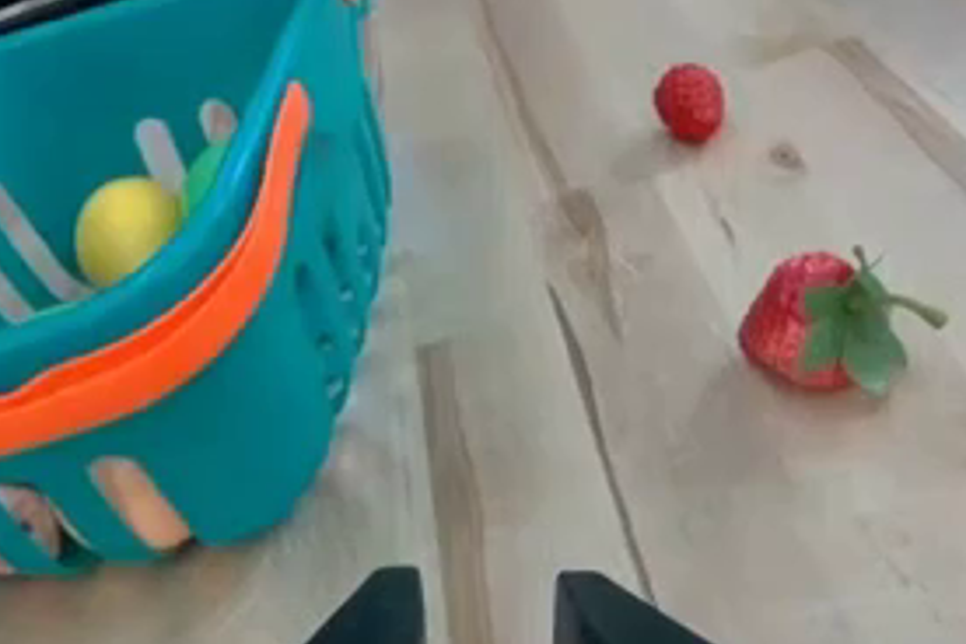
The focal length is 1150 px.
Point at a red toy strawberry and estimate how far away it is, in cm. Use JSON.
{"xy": [820, 341], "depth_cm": 26.9}
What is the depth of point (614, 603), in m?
0.096
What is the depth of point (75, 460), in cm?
25.7
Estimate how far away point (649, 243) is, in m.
0.355
